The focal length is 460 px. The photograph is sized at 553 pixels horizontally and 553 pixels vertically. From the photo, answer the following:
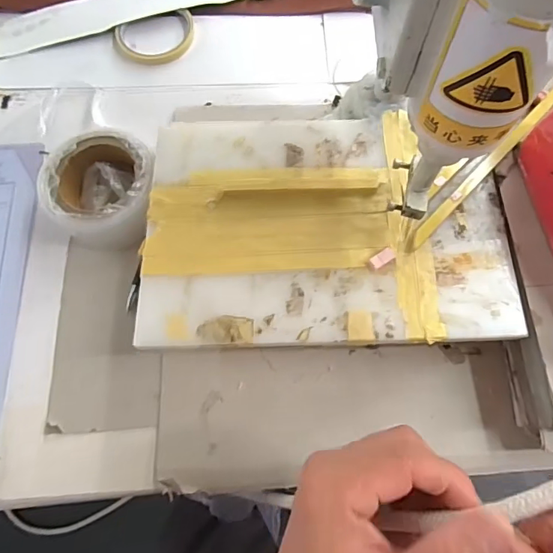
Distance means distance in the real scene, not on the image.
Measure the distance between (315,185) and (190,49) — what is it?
0.26 meters

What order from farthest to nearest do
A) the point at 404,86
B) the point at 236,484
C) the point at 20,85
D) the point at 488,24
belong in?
the point at 20,85
the point at 236,484
the point at 404,86
the point at 488,24

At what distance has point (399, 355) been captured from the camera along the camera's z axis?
1.372 feet

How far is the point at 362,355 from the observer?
1.373 ft

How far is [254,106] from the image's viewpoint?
1.597ft

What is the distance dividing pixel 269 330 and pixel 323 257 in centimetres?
7.2

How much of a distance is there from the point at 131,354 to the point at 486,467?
31.0 cm

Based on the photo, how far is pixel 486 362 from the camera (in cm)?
40.9

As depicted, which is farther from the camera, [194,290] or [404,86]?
[194,290]

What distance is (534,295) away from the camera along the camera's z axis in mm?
359

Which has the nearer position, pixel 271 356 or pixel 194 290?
pixel 194 290

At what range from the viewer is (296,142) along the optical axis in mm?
404

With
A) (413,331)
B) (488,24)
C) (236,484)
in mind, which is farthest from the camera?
(236,484)

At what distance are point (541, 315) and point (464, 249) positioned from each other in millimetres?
75

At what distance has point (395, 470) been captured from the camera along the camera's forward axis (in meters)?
0.23

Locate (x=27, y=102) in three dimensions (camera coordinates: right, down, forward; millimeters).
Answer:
(-263, -186, 490)

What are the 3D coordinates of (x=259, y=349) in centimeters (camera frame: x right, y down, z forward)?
(-1.3, 6.2, 41.8)

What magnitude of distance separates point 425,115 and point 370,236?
0.512ft

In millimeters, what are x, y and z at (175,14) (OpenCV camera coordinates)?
(-118, -305, 513)

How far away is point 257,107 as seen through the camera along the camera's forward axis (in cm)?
48.6

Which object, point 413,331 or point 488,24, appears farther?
point 413,331

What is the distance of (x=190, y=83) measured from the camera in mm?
500

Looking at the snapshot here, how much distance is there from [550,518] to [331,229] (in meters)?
0.23
